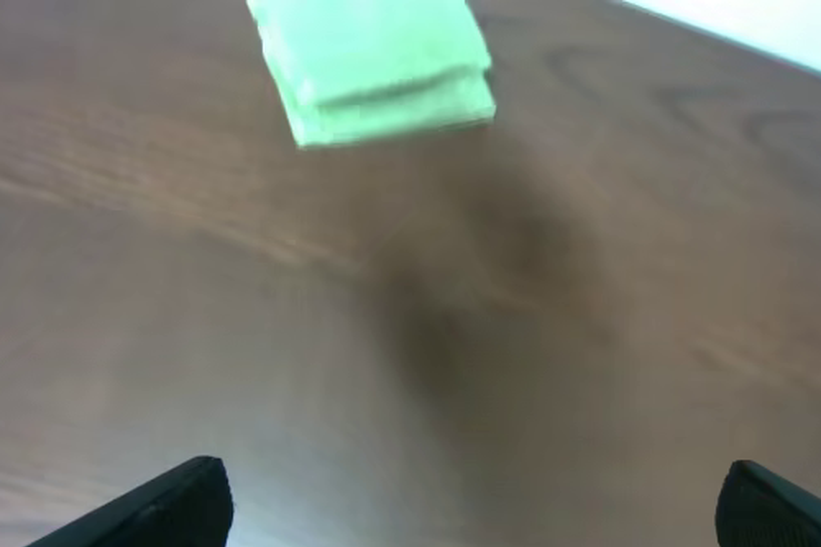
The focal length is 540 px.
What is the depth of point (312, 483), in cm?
33.1
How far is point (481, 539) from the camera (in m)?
0.34
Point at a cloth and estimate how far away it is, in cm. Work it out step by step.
Position in the image: (378, 63)
Opposite edges: (273, 74), (487, 52)
Size in pixels = √((487 − 273)² + (74 − 52)²) = 215 px
Actual size ≈ 16.1 cm
Distance = focal length × actual size / size in pixels = 540 × 16.1 / 215 = 40.4 cm
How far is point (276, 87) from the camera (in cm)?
40.7
